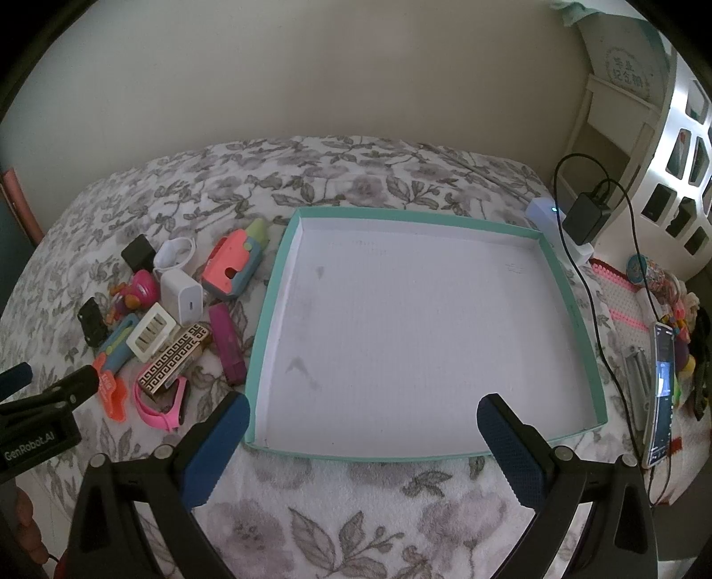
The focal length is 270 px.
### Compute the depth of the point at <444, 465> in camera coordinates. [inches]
6.7

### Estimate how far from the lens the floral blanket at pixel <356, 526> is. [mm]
145

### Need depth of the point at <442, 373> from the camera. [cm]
20.5

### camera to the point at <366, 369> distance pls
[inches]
8.1

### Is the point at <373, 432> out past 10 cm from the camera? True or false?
True

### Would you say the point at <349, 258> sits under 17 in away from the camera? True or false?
True

